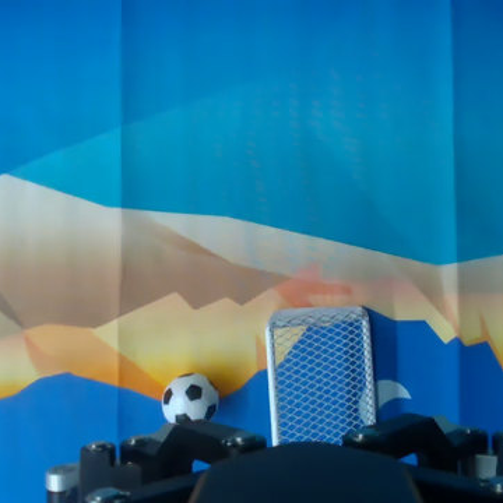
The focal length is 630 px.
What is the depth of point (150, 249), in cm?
40.5
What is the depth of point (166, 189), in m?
0.406
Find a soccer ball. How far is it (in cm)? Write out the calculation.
Location: (192, 393)
Edges: (162, 398), (218, 398)
Apparent size = 218 - 162 = 56 px
True size ≈ 3.3 cm
Distance = focal length · true size / apparent size = 630 · 3.3 / 56 = 37.1 cm
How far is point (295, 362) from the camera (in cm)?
40.4
